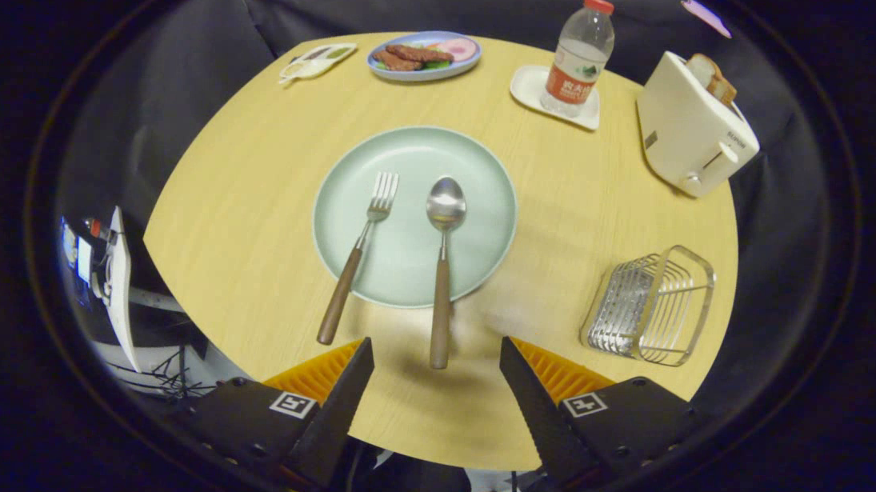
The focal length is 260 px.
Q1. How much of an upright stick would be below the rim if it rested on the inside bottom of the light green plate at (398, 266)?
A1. 21 mm.

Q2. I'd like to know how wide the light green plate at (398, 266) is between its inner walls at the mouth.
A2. 192 mm.

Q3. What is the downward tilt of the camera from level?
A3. 74 deg.

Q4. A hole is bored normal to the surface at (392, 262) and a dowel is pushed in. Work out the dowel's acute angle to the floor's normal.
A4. 3 deg.

